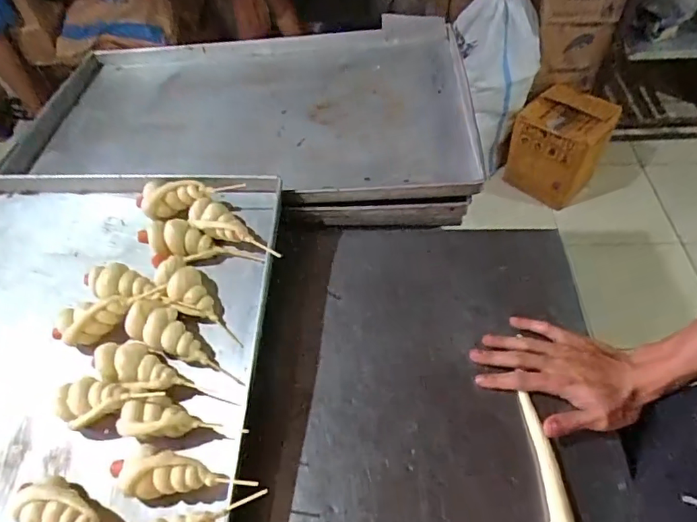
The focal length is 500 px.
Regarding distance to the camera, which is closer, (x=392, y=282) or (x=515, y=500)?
(x=515, y=500)

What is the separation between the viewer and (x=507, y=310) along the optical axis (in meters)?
0.630

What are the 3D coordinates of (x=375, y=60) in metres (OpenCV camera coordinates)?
(0.049, -0.370, 0.929)

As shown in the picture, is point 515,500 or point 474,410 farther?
point 474,410

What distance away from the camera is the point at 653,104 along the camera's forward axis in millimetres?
2154

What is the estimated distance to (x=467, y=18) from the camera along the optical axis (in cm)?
166.5

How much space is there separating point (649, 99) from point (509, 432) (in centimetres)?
215.4

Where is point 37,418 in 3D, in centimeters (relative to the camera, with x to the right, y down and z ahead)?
(-33.1, 16.7, 53.4)

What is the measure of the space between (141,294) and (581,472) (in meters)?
0.502

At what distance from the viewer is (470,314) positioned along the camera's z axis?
0.631m

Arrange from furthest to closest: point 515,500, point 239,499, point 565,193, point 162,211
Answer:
1. point 565,193
2. point 162,211
3. point 515,500
4. point 239,499

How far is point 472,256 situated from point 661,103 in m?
2.005

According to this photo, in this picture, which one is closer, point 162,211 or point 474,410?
point 474,410

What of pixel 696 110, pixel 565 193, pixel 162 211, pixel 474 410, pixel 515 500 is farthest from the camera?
pixel 696 110

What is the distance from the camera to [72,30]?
2014 millimetres

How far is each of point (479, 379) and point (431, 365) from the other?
2.30 inches

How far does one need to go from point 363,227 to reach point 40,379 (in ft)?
1.416

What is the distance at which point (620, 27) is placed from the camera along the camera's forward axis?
69.64 inches

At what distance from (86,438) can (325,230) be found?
0.377 metres

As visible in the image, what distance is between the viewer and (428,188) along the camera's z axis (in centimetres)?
65.7

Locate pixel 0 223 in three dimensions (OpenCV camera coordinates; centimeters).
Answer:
(-46.8, -5.0, 67.7)

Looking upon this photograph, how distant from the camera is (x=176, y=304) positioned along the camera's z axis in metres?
0.560

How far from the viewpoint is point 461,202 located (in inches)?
26.45
